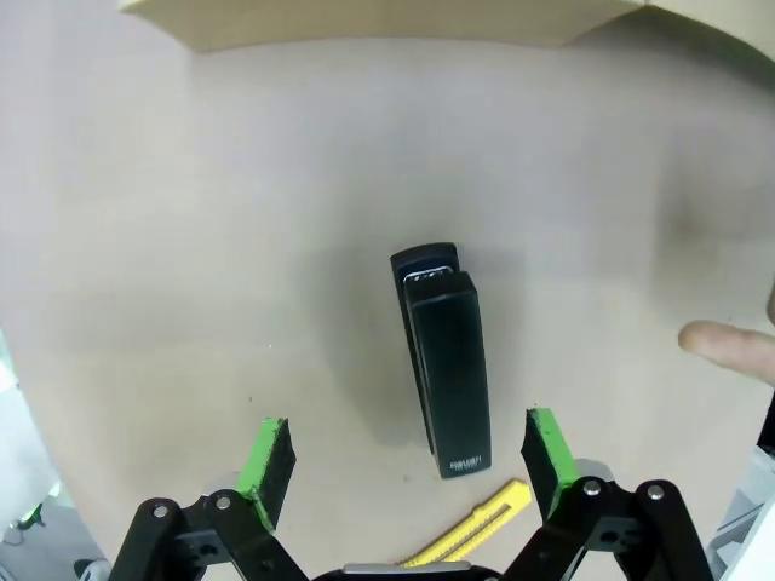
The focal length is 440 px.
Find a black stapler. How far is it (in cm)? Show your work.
Location: (437, 293)
Endpoints: (413, 366), (483, 351)
Apparent size = sqrt((483 - 413)^2 + (366 - 351)^2) = 72 px
Physical size: about 3.1 cm
Depth = focal length * physical size / apparent size = 440 * 3.1 / 72 = 18.9 cm
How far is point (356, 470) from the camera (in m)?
0.255
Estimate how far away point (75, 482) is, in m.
0.249
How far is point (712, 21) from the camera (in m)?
0.112
